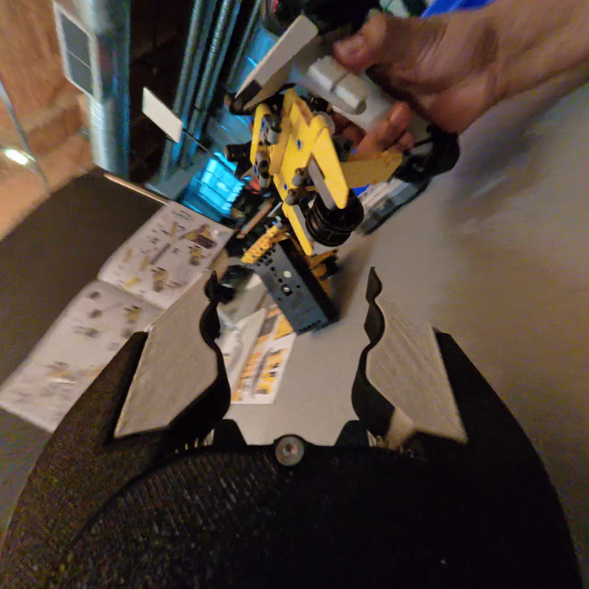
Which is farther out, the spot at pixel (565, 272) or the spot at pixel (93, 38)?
The spot at pixel (93, 38).
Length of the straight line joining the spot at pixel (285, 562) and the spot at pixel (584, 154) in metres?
Around 0.272 metres.
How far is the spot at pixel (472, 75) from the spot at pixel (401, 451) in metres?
Around 0.244 metres.
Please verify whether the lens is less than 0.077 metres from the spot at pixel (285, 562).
Yes.
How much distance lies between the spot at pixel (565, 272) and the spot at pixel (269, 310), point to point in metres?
Around 0.403 metres.
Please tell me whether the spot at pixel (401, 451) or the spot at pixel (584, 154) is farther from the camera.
The spot at pixel (584, 154).
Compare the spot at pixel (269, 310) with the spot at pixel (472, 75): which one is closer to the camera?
The spot at pixel (472, 75).
